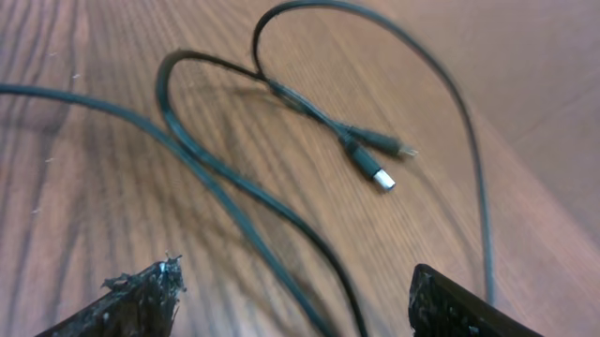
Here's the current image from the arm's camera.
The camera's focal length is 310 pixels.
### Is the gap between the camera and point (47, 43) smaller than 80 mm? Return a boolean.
false

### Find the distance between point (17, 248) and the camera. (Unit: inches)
4.2 in

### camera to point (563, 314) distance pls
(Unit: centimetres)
19.6 cm

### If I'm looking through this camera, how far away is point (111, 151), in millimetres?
142 mm

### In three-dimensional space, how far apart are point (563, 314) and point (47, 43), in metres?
0.351 m

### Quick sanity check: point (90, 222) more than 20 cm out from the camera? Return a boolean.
false

